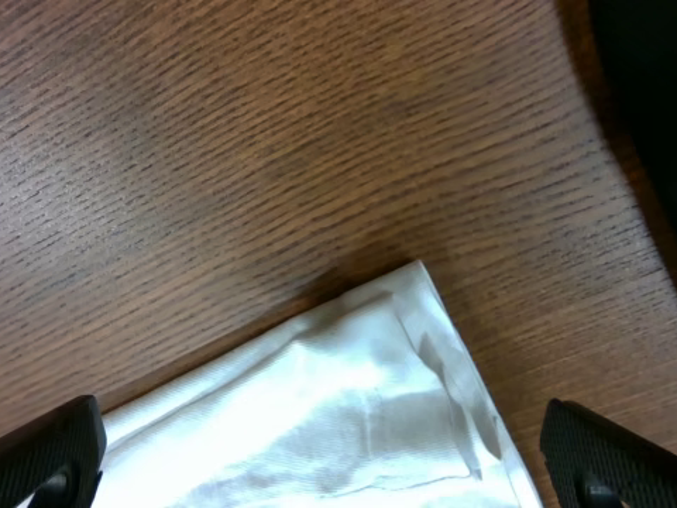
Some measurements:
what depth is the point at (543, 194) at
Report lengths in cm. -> About 12.6 centimeters
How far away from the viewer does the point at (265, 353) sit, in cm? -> About 13.8 centimeters
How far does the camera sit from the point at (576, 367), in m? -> About 0.149 meters
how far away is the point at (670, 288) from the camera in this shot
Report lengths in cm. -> About 13.8 centimeters
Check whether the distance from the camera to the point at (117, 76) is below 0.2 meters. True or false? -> True
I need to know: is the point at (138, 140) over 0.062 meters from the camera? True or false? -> True
